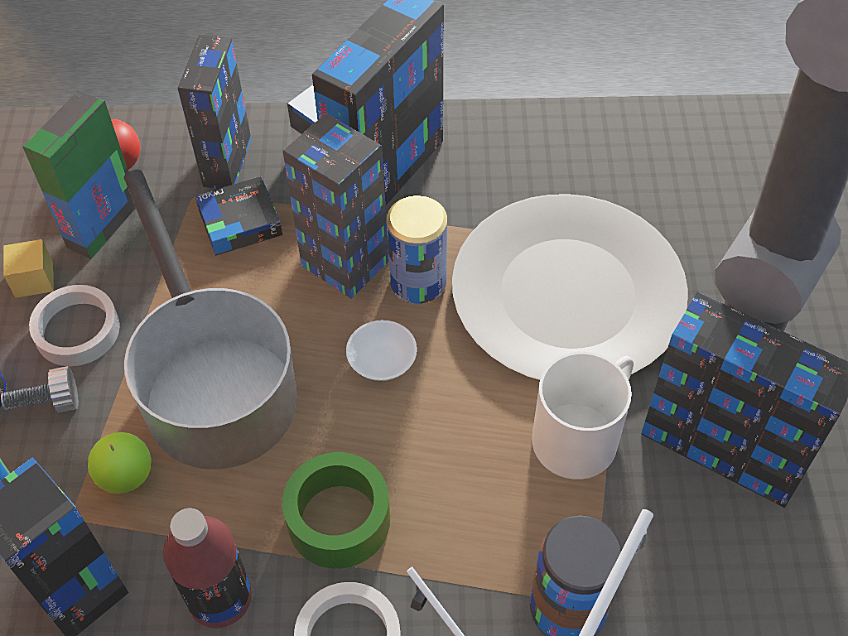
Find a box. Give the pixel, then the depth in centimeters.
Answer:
(55, 551), 98.3 centimeters

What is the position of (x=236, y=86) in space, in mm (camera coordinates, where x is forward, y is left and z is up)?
(1374, 226, 279)

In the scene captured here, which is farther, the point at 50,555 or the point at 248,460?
the point at 248,460

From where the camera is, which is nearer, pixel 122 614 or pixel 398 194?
pixel 122 614

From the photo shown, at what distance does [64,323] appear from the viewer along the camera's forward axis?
1.31 meters

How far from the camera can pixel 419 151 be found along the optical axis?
141.3 centimetres

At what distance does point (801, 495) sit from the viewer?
118.2cm

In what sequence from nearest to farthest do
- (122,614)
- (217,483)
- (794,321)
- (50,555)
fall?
(50,555) < (122,614) < (217,483) < (794,321)

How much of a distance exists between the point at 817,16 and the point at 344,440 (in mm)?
643

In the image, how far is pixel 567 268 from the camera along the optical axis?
4.407 ft

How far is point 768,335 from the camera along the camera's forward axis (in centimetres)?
105.9

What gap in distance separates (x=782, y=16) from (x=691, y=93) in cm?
34.6

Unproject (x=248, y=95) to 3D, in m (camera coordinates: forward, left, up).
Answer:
(2.517, 0.388, 0.490)

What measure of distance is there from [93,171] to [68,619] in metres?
0.50

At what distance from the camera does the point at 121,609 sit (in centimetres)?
112.1

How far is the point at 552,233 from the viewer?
1.37 metres

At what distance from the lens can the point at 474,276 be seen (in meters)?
1.33

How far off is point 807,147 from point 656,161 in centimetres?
50.2
